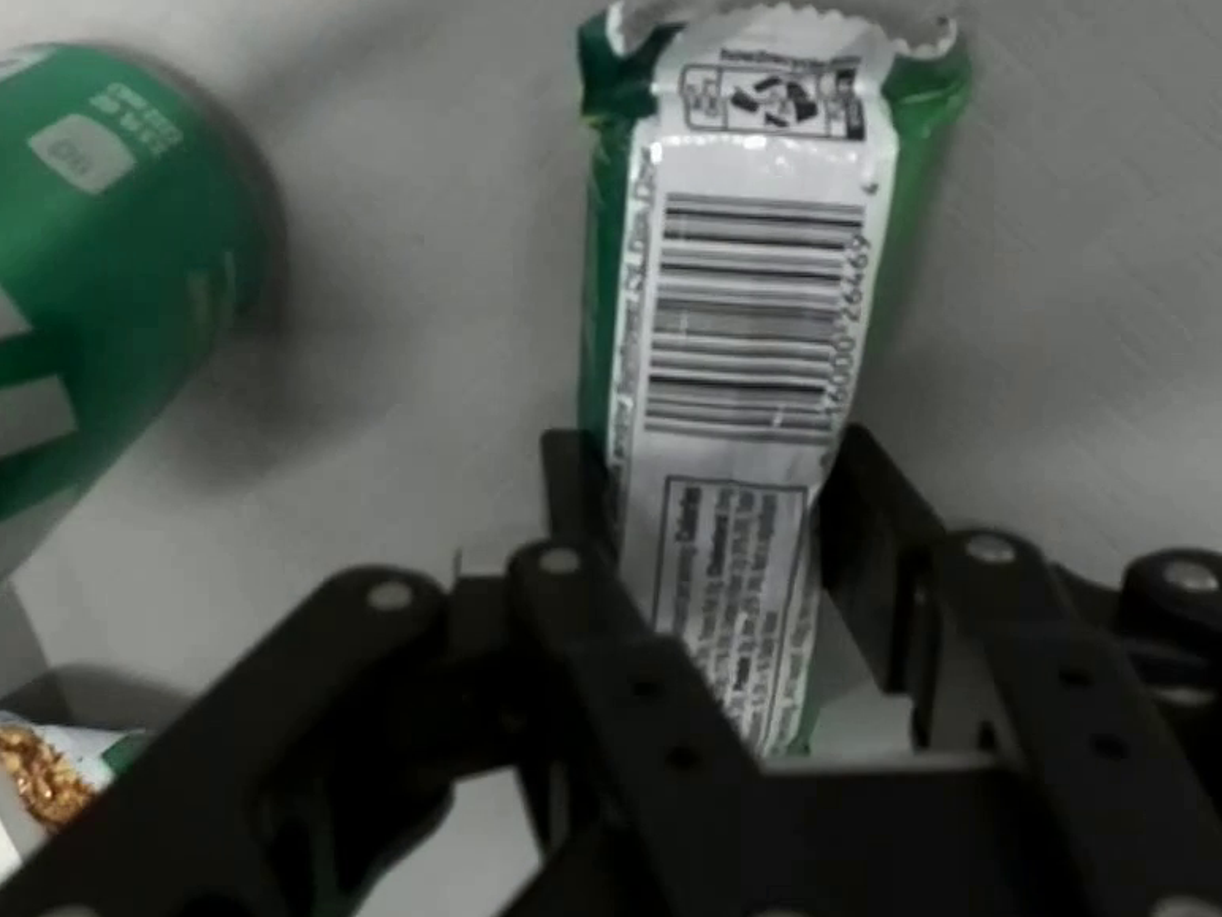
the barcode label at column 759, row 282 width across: 26 mm
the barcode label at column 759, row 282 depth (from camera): 142 mm
